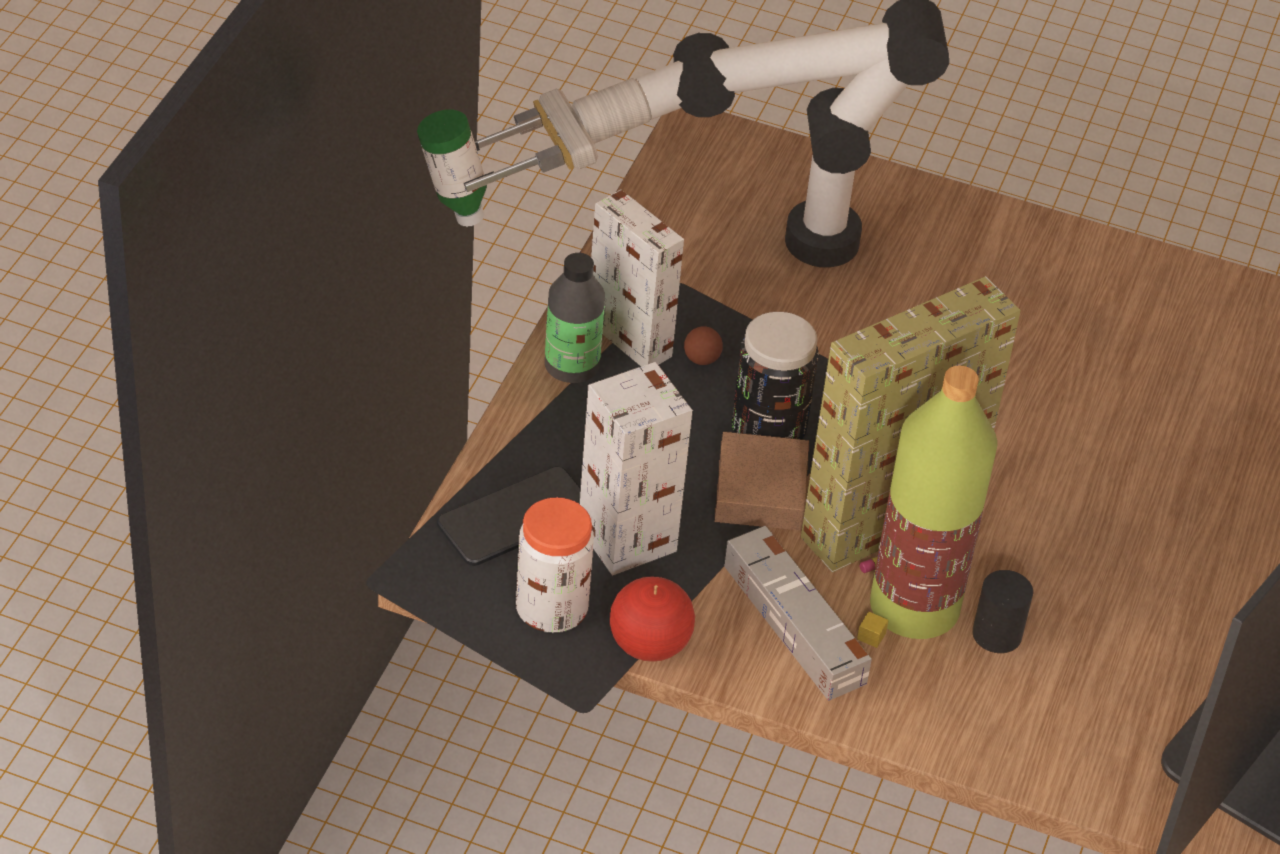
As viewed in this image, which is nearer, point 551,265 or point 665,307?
point 665,307

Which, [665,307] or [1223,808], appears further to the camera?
[665,307]

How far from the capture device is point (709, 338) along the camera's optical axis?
9.876 feet

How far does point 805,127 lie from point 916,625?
199.0 centimetres

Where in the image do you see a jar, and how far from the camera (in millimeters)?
[775, 377], 2874 millimeters

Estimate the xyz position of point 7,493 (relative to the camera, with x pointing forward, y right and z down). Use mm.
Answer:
(4015, -867, 91)

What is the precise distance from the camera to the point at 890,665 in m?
2.77

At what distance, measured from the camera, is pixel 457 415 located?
380.2cm

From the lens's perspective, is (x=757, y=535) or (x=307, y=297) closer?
(x=757, y=535)

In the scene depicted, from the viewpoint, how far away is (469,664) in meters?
3.86

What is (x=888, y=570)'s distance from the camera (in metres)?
2.76

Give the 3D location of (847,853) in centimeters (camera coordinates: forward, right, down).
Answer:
(368.9, 26.1, 53.7)

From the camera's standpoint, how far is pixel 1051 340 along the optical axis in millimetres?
3097

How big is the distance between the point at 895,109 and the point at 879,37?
1.74 m

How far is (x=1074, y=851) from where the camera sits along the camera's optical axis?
371.4cm

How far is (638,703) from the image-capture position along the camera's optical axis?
3.83m

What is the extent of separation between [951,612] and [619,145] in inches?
76.57

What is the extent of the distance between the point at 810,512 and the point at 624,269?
1.073ft
